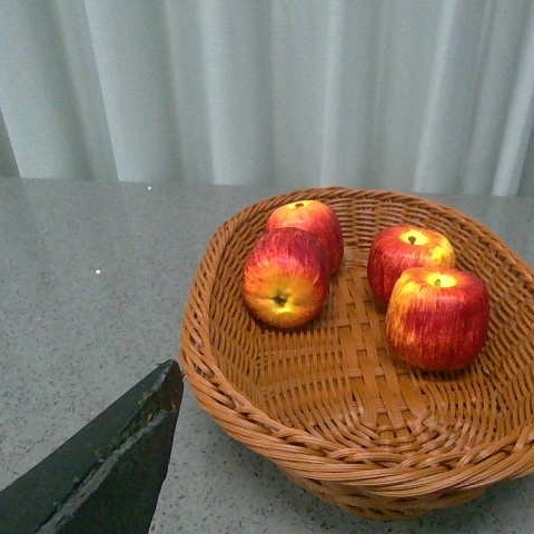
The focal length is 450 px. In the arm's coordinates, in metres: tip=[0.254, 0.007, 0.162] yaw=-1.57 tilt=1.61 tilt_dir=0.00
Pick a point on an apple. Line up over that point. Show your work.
Apple: at (438, 306)
Where the gripper would land: below the picture
Error right in the picture ≈ 0.065 m
Error up in the picture ≈ 0.150 m
Picture right, in the arm's axes = (cos(yaw), sin(yaw)) = (cos(-1.57), sin(-1.57)) = (0.001, -1.000)
Picture up, in the arm's axes = (-sin(yaw), cos(yaw)) = (1.000, 0.001)
Move = error right × picture right + error up × picture up = 0.065 × (0.001, -1.000) + 0.150 × (1.000, 0.001) = (0.150, -0.065) m
Goal = tip + move = (0.254, 0.007) + (0.150, -0.065) = (0.404, -0.058) m
Distance to move = √(0.150² + (-0.065)²) = 0.163 m
Lined up already (within 0.02 m)? 0.163 ≥ 0.02, so no
